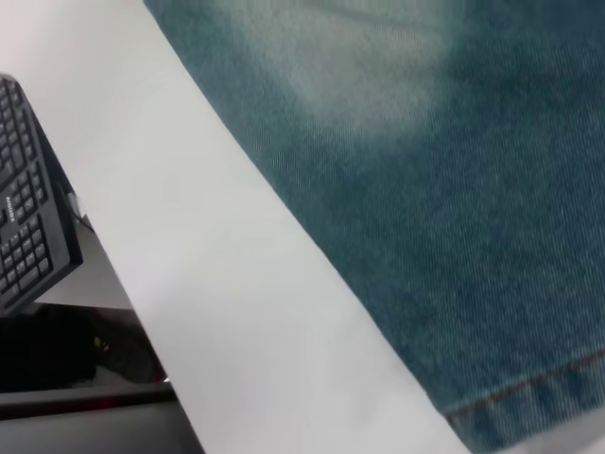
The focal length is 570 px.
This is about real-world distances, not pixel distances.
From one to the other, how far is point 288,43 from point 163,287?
140mm

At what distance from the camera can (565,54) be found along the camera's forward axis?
215mm

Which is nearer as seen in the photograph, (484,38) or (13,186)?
(484,38)

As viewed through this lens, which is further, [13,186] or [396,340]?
[13,186]

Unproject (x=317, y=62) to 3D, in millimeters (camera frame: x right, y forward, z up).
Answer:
(4, 271, 78)

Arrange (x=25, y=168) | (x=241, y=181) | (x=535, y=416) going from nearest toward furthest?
(x=535, y=416)
(x=241, y=181)
(x=25, y=168)

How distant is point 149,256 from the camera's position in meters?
0.312

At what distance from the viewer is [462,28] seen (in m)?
0.236

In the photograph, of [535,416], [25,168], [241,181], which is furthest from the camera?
[25,168]

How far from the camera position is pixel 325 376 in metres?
0.248

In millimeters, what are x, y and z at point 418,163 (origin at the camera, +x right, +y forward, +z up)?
(46, 240, 27)

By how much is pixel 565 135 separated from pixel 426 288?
76mm

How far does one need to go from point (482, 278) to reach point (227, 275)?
0.124 metres

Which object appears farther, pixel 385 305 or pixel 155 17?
pixel 155 17

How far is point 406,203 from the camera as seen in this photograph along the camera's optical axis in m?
0.239

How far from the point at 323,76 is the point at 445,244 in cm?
10.0

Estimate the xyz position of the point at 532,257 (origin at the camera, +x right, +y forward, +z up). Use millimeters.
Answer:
(82, 211, -11)

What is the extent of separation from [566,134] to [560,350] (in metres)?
0.078

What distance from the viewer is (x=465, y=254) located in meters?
0.223

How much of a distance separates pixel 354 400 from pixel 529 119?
133mm

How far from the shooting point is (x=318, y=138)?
0.873 ft

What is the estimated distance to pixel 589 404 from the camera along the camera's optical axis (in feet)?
0.644

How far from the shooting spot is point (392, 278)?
23.6cm
